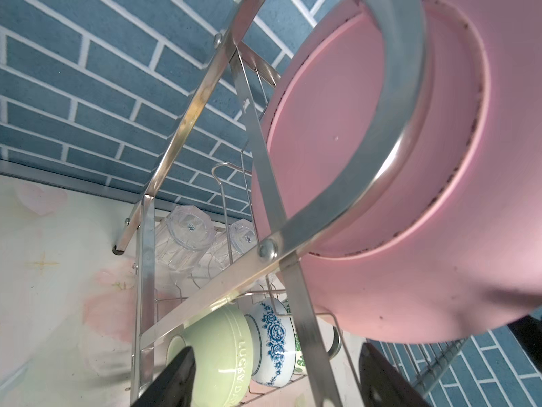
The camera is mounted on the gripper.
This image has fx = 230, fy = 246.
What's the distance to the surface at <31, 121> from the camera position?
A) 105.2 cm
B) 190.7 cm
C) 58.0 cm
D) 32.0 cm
D
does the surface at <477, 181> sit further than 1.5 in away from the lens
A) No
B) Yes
B
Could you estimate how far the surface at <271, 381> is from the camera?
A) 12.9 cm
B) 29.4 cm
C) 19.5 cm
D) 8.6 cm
B
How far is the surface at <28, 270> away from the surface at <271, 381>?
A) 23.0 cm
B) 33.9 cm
B
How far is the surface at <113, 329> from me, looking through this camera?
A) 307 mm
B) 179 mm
A
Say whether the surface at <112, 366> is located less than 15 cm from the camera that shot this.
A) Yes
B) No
B
